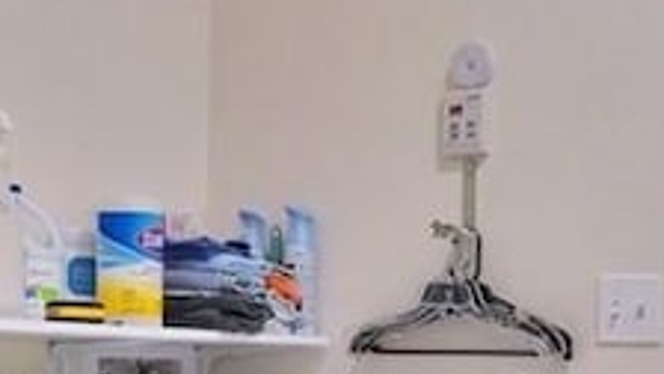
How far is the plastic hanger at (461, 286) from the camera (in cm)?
212.1
